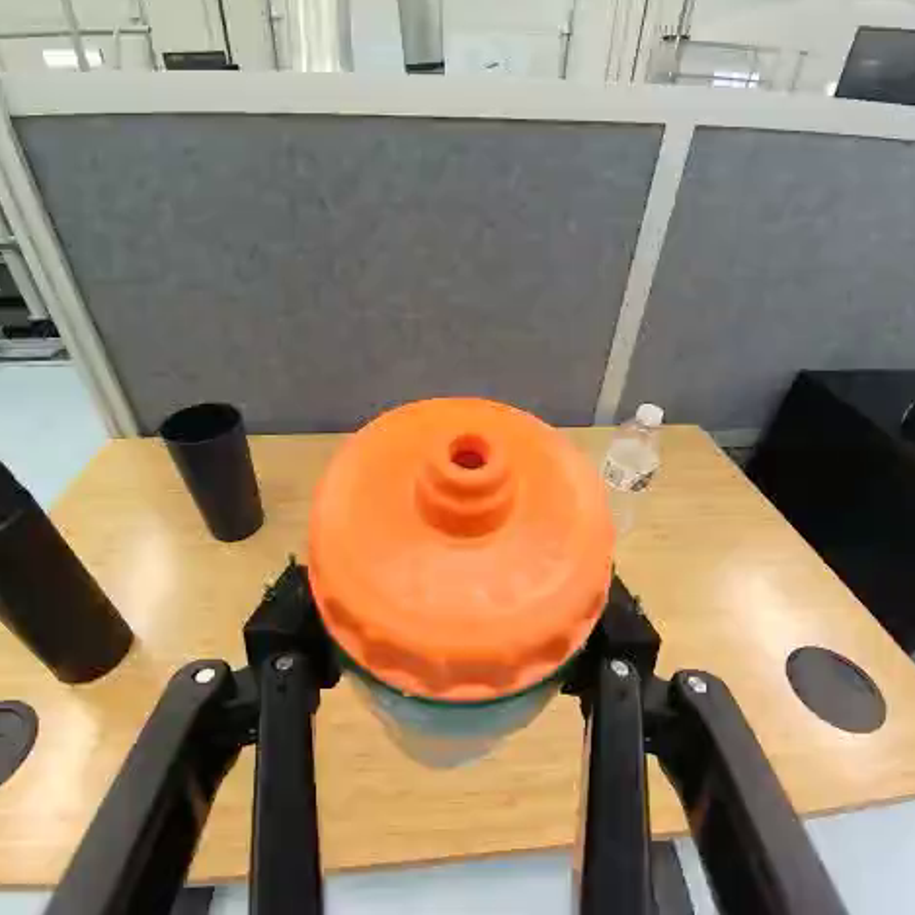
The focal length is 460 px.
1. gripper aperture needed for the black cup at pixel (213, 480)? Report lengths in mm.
77 millimetres
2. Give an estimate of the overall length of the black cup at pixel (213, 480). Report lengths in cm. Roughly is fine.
17 centimetres
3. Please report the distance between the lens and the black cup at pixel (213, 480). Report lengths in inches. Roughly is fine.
21 inches
